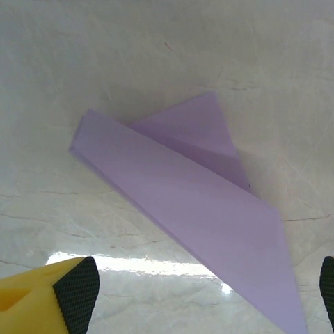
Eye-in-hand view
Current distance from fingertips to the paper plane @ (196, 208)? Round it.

About 6 centimeters.

